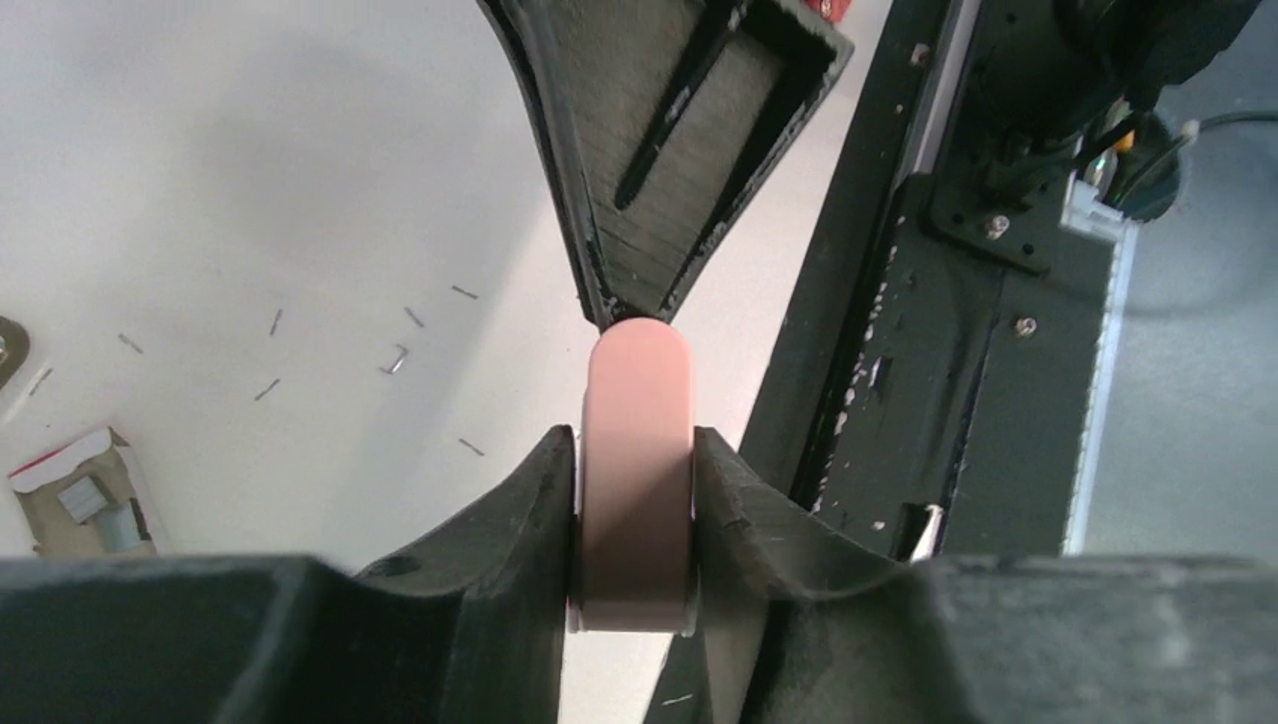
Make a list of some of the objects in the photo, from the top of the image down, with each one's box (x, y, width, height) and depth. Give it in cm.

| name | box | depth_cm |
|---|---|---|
| dark gray object | [481, 0, 370, 329] | 13.2 |
| small open cardboard box | [9, 428, 160, 130] | 25.0 |

